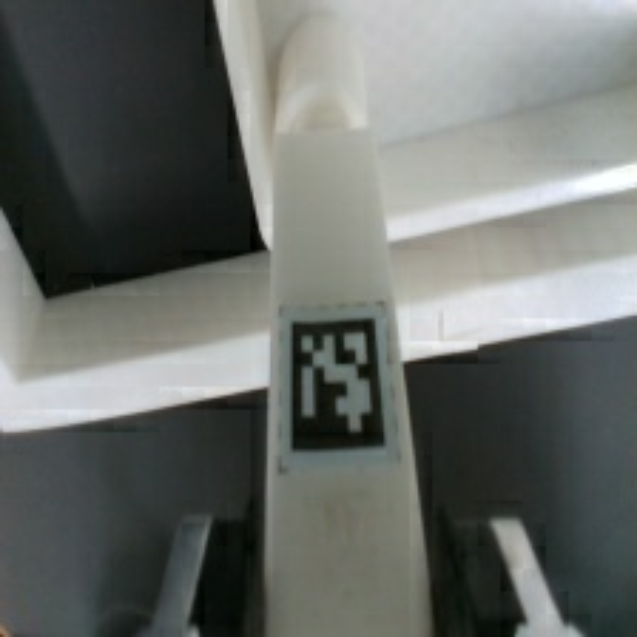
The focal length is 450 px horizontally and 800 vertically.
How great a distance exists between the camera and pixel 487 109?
0.583 feet

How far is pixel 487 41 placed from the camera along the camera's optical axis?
0.166 m

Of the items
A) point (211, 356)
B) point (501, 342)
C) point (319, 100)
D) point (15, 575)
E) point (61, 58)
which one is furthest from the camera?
point (15, 575)

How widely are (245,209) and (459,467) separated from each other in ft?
0.554

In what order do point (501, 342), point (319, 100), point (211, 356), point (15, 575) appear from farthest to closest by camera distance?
point (15, 575) → point (501, 342) → point (211, 356) → point (319, 100)

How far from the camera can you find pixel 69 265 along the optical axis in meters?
0.214

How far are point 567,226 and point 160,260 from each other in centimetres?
17.9

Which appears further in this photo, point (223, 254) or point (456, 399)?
point (456, 399)

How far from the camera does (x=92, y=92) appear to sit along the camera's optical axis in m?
0.177

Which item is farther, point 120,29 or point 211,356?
point 211,356

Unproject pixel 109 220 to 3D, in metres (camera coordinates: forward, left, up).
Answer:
(0.203, 0.096, 0.024)

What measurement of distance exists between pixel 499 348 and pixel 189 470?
0.625ft

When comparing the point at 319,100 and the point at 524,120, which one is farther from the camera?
the point at 524,120

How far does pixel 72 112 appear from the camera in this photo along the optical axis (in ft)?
0.592

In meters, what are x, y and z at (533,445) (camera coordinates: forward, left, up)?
(0.276, -0.129, -0.045)

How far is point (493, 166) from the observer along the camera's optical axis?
0.173 meters

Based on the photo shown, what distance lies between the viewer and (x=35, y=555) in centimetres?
33.2

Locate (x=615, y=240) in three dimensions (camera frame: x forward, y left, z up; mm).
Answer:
(178, -116, 16)

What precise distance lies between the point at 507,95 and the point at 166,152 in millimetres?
138

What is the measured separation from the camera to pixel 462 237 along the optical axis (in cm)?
19.1

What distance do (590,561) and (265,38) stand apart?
32.7 cm

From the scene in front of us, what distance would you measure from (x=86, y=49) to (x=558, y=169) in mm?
178

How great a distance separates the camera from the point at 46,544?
326mm
